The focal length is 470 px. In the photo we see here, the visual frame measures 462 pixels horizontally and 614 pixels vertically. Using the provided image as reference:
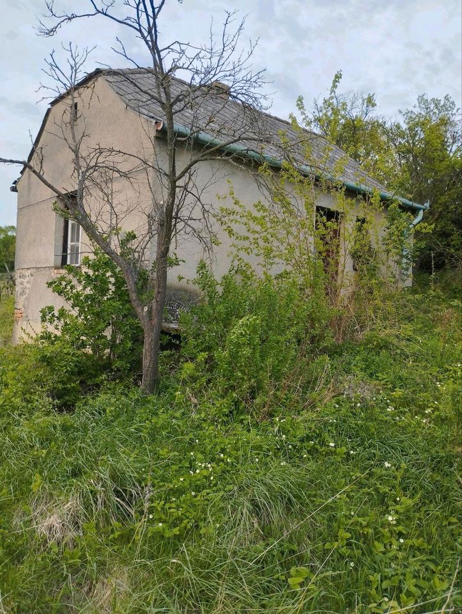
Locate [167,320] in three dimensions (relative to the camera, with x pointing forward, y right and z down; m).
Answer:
(5.76, -0.78, 0.17)

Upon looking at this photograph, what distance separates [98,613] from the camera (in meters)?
2.34

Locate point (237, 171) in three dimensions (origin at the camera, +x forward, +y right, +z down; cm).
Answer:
(719, 10, -207)

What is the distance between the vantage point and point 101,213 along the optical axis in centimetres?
642

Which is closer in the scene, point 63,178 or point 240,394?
point 240,394

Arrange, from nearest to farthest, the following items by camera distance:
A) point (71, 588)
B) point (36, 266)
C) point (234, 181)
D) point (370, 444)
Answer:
point (71, 588) → point (370, 444) → point (234, 181) → point (36, 266)

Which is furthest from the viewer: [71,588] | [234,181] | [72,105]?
[234,181]

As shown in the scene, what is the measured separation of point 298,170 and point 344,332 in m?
2.28

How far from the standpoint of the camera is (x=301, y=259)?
6.54 meters

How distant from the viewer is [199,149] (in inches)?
258

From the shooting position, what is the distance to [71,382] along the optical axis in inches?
184

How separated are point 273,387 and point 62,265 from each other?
544cm

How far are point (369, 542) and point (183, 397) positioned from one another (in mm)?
1949

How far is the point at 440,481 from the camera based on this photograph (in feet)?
10.7

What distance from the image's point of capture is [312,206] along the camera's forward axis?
21.5ft

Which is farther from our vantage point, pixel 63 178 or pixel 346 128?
pixel 346 128

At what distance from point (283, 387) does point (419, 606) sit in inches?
84.4

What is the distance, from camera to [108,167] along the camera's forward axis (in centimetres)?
507

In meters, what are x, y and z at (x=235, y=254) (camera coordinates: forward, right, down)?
(7.03, 0.07, -0.78)

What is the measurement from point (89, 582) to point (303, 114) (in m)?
6.85

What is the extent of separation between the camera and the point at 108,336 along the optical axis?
19.3 ft

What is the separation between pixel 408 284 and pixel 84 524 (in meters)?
8.96

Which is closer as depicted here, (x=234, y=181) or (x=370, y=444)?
(x=370, y=444)
